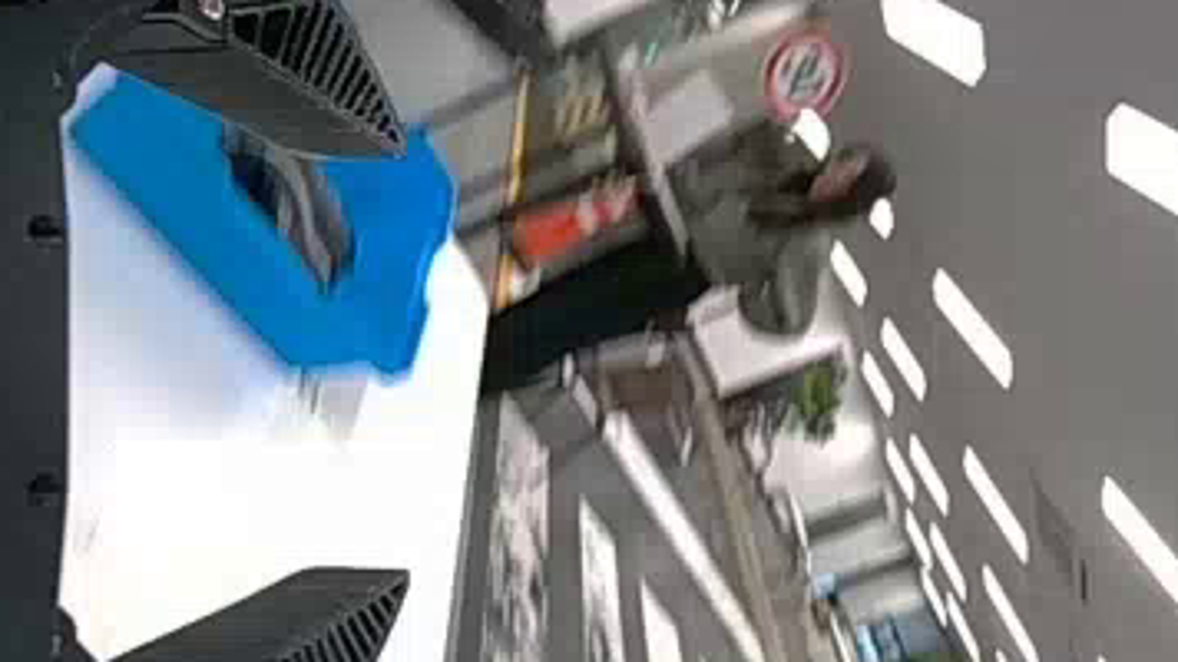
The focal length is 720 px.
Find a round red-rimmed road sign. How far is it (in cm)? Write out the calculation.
Location: (805, 61)
Edge pixels: (766, 74), (845, 74)
Apparent size = 845 - 766 = 79 px
True size ≈ 39.6 cm
Depth = focal length × true size / apparent size = 720 × 39.6 / 79 = 360.9 cm
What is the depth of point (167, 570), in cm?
33.7
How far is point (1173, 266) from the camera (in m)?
2.949
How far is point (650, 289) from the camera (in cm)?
207.0
